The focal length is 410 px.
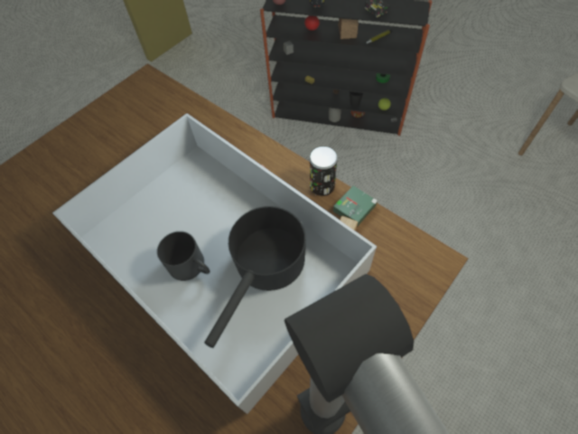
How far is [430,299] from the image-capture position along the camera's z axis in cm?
89.7

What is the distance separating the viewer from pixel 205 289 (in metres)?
0.93

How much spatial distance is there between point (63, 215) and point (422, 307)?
837mm

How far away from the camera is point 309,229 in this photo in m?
1.00

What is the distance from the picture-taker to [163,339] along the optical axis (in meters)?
0.88

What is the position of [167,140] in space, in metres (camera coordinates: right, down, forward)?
(-0.316, -0.198, 1.059)

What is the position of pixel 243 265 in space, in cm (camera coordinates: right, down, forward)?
(-10.7, 11.3, 95.4)

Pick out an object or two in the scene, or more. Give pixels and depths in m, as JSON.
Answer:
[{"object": "mug", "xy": [179, 253], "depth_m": 0.978}, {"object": "can", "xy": [322, 171], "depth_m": 0.960}, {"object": "box", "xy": [355, 205], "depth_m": 1.002}, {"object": "pot", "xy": [262, 252], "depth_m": 0.969}]

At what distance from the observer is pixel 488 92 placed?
2407mm

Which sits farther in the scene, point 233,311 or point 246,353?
point 246,353

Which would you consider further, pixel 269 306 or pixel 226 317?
pixel 269 306

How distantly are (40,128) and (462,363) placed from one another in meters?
2.57

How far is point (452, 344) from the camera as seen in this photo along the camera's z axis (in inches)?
65.62

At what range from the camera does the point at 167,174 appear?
111.1 centimetres

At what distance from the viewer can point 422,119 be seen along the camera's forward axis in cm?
232.0

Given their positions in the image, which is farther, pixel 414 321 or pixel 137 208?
pixel 137 208

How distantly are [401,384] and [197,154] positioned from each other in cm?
97.9

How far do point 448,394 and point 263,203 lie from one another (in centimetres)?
112.0
